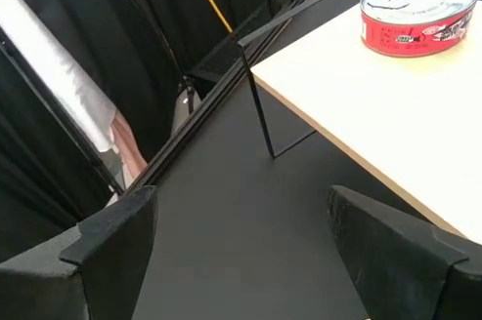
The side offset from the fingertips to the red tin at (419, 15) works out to 156 millimetres right.
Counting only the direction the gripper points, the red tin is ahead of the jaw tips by 178 millimetres.
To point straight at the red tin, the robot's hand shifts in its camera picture up.
